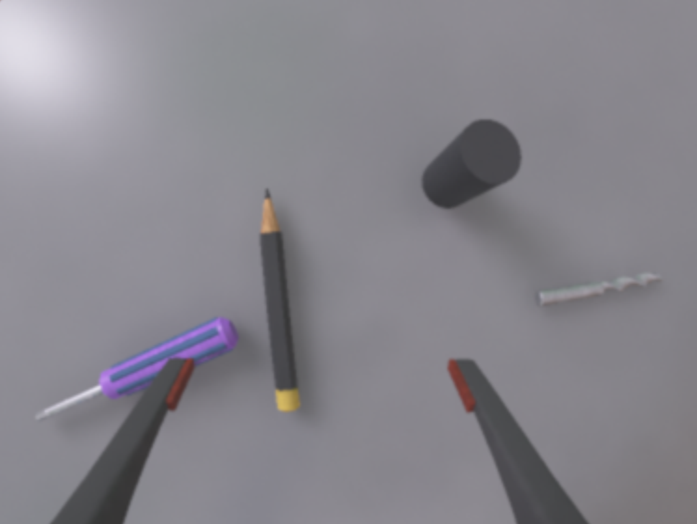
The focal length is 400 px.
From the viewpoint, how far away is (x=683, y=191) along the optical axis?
21.3 centimetres

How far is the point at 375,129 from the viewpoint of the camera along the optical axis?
0.195m

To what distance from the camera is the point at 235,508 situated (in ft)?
0.598

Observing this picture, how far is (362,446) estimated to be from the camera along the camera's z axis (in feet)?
0.620

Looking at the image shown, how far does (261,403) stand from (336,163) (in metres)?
0.126

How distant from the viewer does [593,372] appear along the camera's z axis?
20.1 centimetres

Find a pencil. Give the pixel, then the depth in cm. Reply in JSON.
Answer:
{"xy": [278, 310], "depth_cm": 17.8}

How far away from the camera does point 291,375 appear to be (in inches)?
7.04

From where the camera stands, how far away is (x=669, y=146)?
0.700ft

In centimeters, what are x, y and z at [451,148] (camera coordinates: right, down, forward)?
(4.1, -4.5, 15.0)

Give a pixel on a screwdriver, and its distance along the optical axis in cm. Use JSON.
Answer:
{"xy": [151, 360], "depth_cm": 16.6}

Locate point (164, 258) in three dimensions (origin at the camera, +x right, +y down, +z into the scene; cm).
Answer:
(-9.2, -0.2, 18.5)

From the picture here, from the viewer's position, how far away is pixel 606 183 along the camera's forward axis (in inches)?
8.11

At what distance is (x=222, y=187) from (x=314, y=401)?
0.381 ft

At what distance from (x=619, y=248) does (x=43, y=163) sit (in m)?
0.350

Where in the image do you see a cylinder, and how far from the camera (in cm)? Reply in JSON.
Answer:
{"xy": [472, 165], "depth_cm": 13.9}

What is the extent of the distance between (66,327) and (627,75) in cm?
39.4
